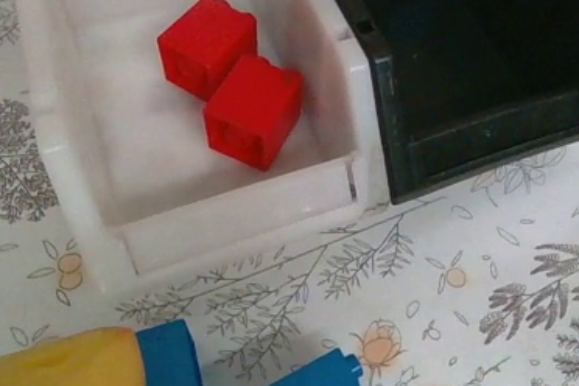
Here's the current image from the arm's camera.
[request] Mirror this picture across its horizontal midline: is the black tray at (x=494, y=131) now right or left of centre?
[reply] right
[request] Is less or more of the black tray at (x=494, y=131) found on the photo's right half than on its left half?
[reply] more
